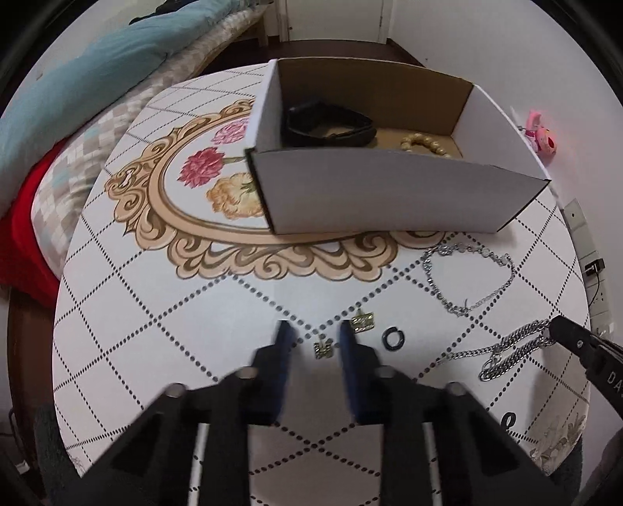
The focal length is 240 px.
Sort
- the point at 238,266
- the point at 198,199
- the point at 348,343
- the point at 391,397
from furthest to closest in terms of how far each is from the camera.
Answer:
the point at 198,199
the point at 238,266
the point at 348,343
the point at 391,397

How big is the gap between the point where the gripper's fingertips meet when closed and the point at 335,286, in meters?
0.027

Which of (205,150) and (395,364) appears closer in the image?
(395,364)

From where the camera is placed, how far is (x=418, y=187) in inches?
4.26

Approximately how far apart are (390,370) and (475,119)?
0.704 ft

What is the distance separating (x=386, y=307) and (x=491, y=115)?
17.9cm

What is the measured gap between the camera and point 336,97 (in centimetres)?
16.2

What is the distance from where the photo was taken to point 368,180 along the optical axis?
0.105 metres

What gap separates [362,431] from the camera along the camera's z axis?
10.7cm

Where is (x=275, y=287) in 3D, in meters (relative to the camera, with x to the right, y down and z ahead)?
(-0.022, 0.014, 0.139)

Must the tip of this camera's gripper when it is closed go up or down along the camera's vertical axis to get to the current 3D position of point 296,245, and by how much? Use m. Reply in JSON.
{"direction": "up", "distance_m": 0.046}

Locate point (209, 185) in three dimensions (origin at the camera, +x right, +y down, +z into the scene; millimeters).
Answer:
(-83, -63, 170)

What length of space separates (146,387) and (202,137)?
0.734 ft

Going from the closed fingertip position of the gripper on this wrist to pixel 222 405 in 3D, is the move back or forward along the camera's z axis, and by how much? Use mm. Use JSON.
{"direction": "back", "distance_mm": 70}

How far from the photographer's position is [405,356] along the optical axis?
0.123 meters

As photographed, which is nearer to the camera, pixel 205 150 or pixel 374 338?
pixel 374 338

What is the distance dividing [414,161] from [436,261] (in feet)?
0.256

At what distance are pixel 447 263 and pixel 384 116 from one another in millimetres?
141

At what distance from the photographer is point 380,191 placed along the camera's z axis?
0.369 feet

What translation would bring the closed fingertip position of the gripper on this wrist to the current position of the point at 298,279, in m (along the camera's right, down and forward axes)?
(-0.009, -0.026, 0.010)

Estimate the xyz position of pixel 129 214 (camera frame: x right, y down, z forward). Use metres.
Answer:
(-0.165, -0.045, 0.163)

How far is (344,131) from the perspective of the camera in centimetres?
18.8

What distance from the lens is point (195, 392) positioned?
71 mm

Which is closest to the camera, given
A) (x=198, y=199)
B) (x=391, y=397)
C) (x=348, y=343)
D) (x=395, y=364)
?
(x=391, y=397)

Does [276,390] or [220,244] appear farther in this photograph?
[220,244]

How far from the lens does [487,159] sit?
5.76 inches

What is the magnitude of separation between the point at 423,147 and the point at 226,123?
19.3cm
